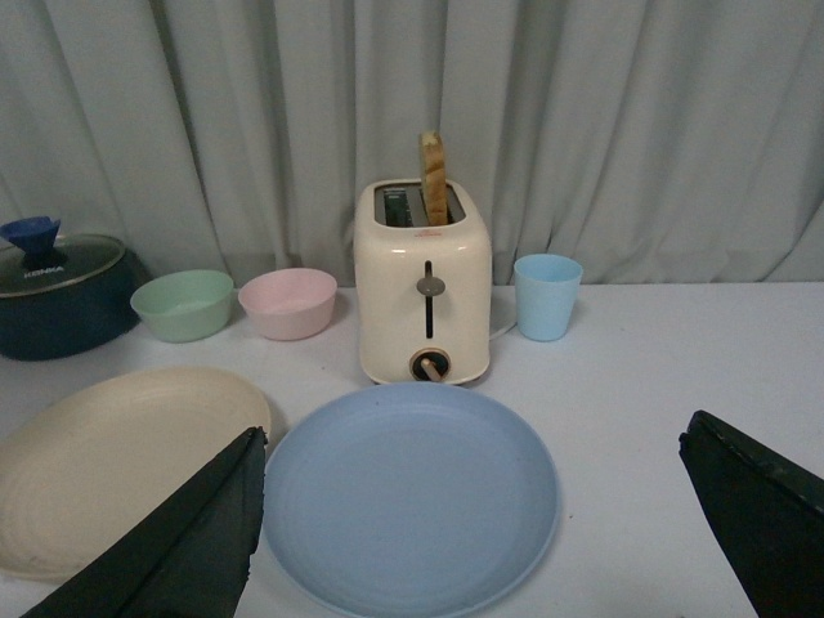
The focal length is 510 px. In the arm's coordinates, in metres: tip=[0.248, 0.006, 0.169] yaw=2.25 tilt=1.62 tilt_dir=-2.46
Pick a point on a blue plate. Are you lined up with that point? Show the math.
Blue plate: at (410, 505)
Going straight down, the gripper lands: below the image
Offset right in the image: about -0.016 m
Offset up in the image: about 0.205 m
Image right, in the arm's axes = (cos(yaw), sin(yaw)) = (cos(2.25), sin(2.25)) = (-0.628, 0.778)
Image up, in the arm's axes = (-sin(yaw), cos(yaw)) = (-0.778, -0.628)
Move = offset right * image right + offset up * image up = -0.016 * (-0.628, 0.778) + 0.205 * (-0.778, -0.628) = (-0.149, -0.141) m
Target = tip + move = (0.248, 0.006) + (-0.149, -0.141) = (0.099, -0.135) m
Distance to move = sqrt((-0.149)^2 + (-0.141)^2) = 0.205 m
Lined up (within 0.02 m)? 0.205 >= 0.02, so no
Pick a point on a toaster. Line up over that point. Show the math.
Toaster: at (421, 273)
Going straight down, the gripper lands: below the image
Offset right in the image: about -0.004 m
Offset up in the image: about 0.337 m
Image right, in the arm's axes = (cos(yaw), sin(yaw)) = (cos(2.25), sin(2.25)) = (-0.628, 0.778)
Image up, in the arm's axes = (-sin(yaw), cos(yaw)) = (-0.778, -0.628)
Move = offset right * image right + offset up * image up = -0.004 * (-0.628, 0.778) + 0.337 * (-0.778, -0.628) = (-0.260, -0.215) m
Target = tip + move = (0.248, 0.006) + (-0.260, -0.215) = (-0.012, -0.209) m
Distance to move = sqrt((-0.260)^2 + (-0.215)^2) = 0.337 m
Lined up before moving (within 0.02 m)? 0.337 >= 0.02, so no
